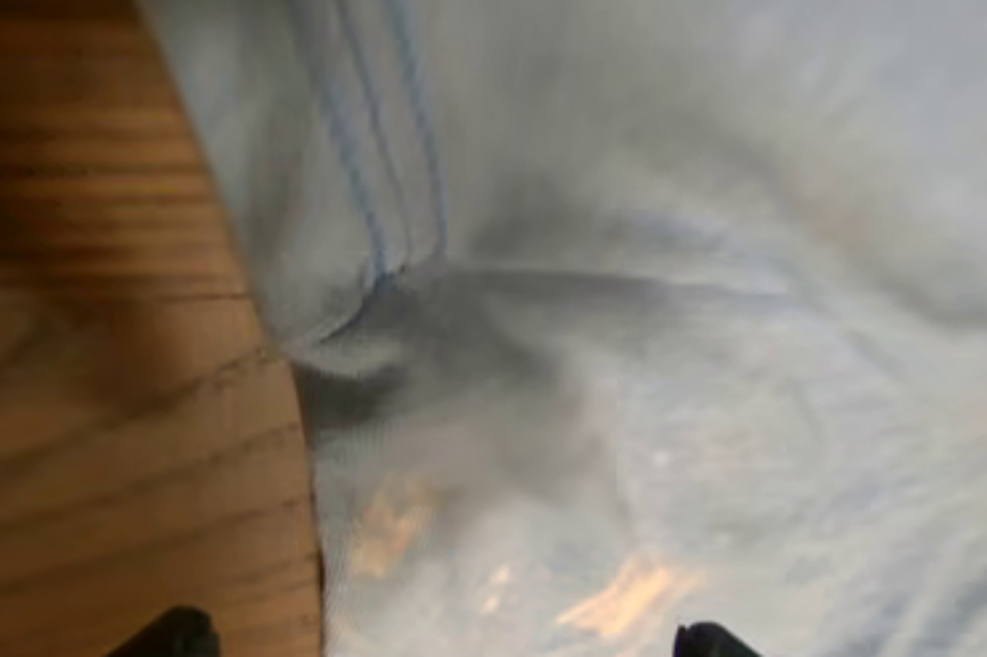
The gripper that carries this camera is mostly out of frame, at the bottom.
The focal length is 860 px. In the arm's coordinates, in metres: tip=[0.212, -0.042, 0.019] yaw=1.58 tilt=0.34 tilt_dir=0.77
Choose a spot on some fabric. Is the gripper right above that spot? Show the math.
Fabric: pixel (755, 186)
Going straight down, the gripper lands at: (389, 440)
Error right in the picture ~ 0.047 m
Error up in the picture ~ 0.035 m
Picture right, in the arm's axes = (cos(yaw), sin(yaw)) = (cos(1.58), sin(1.58)) = (-0.009, 1.000)
Picture up, in the arm's axes = (-sin(yaw), cos(yaw)) = (-1.000, -0.009)
Move = error right * picture right + error up * picture up = 0.047 * (-0.009, 1.000) + 0.035 * (-1.000, -0.009) = (-0.035, 0.047) m
Goal = tip + move = (0.212, -0.042) + (-0.035, 0.047) = (0.177, 0.005) m
Length of the move = sqrt((-0.035)**2 + 0.047**2) = 0.059 m
Lined up (within 0.02 m)? 0.059 >= 0.02, so no
